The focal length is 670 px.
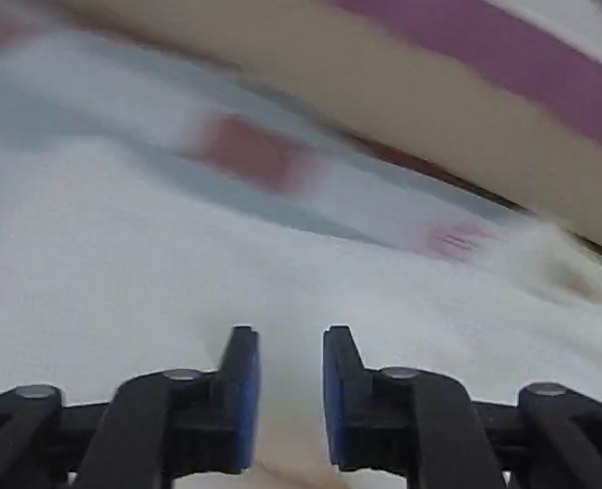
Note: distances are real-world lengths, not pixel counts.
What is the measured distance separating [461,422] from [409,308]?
0.800 ft

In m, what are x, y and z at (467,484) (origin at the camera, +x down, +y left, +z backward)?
(0.027, -0.019, -0.072)

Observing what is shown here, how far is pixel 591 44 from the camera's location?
39.8 cm

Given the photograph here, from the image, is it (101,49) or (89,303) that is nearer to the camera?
(89,303)

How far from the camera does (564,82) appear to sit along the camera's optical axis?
41.5 centimetres

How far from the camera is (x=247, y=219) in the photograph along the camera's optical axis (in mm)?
341

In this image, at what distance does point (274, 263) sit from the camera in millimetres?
318

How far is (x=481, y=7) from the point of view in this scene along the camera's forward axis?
0.40 m

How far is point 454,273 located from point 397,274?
0.115 feet

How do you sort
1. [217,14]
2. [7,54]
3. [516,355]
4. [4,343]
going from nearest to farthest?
[4,343] < [516,355] < [7,54] < [217,14]

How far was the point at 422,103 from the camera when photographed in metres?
0.45

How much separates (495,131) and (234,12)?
0.20 m

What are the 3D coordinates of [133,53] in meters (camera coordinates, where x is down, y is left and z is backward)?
(-0.129, 0.114, -0.437)

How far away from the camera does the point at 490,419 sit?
95mm

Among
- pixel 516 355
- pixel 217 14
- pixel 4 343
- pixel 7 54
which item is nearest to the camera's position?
pixel 4 343

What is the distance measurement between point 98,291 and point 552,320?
0.23m

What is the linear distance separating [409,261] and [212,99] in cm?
17.1

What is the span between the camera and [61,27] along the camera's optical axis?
0.43 m

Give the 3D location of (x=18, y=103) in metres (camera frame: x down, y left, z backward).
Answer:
(-0.078, 0.160, -0.354)

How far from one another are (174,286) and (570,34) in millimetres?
296

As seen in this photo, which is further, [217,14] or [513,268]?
[217,14]

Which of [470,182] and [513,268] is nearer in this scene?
[513,268]

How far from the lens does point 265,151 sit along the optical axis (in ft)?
1.34
